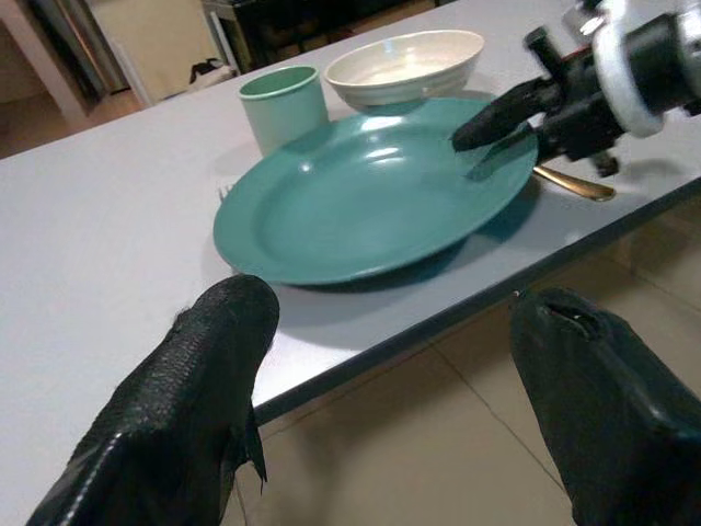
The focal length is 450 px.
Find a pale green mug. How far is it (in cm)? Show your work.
Location: (283, 101)
Endpoints: (249, 121), (321, 91)
Apparent size = √((321 - 249)² + (121 - 91)²) = 78 px
Real size ≈ 6.9 cm
Distance from the camera = focal length × real size / apparent size = 450 × 6.9 / 78 = 39.8 cm
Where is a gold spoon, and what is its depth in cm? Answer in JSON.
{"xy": [593, 191], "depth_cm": 30.0}
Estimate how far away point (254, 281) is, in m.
0.09
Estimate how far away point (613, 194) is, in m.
0.30
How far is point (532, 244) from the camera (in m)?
0.28
